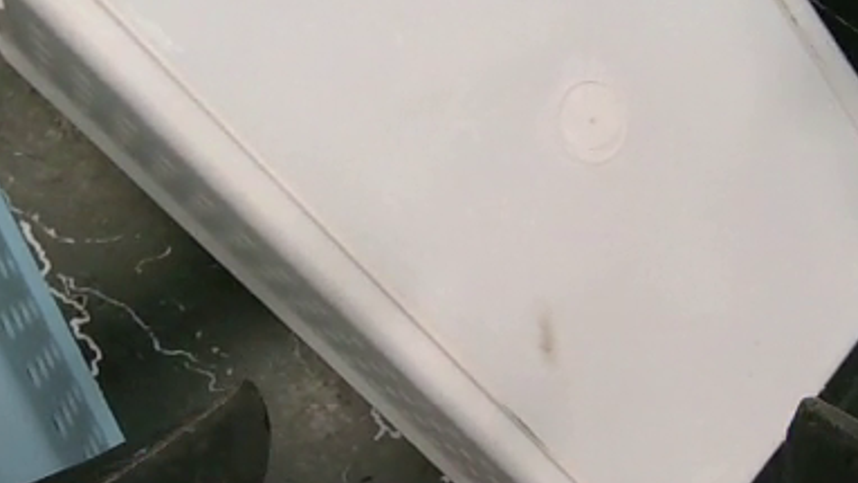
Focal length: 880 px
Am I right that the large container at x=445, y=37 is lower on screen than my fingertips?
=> No.
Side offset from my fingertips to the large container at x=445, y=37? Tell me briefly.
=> My estimate is 24 mm to the left.
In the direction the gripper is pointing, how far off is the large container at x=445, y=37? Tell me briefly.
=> About 136 mm.
